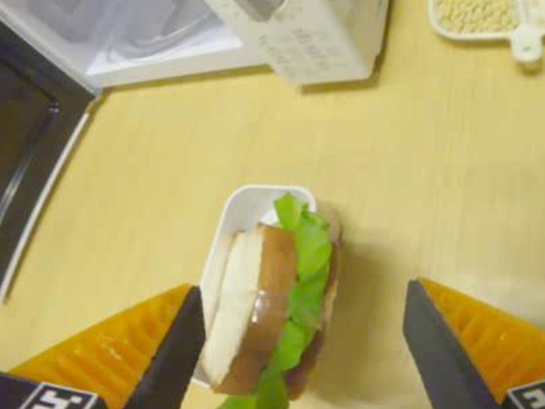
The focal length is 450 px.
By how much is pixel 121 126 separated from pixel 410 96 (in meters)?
0.346

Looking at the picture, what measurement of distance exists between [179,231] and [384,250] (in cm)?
18.1

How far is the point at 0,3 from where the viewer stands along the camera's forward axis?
400 millimetres

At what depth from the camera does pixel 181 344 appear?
123mm

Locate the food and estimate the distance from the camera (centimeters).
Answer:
[270,307], 15.7 centimeters

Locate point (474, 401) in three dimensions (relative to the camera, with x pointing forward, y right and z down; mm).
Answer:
(81, 43, 53)

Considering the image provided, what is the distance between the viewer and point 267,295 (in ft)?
0.521

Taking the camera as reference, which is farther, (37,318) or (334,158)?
(37,318)

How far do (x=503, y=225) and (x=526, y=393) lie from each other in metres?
0.183

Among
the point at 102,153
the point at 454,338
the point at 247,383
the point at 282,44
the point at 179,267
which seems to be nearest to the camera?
the point at 454,338

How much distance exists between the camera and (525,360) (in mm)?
91

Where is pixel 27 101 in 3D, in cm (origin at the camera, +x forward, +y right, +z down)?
(48.0, -31.4, -13.3)

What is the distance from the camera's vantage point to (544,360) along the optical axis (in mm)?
89

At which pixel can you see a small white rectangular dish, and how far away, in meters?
(256, 203), 0.288 meters

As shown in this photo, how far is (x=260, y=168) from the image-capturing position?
0.352m

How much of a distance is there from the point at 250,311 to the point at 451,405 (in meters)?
0.084

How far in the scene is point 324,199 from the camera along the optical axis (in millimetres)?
308

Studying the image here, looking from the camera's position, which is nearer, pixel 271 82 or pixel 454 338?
pixel 454 338

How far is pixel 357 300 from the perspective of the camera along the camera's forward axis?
0.264 metres
